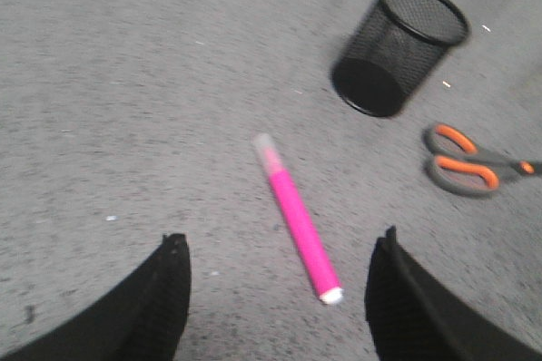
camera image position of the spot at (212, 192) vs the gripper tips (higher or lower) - Higher
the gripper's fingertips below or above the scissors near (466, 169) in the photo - Below
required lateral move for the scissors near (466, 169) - Right
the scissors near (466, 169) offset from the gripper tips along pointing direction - 259mm
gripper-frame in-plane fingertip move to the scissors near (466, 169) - 163mm right, then 90mm down
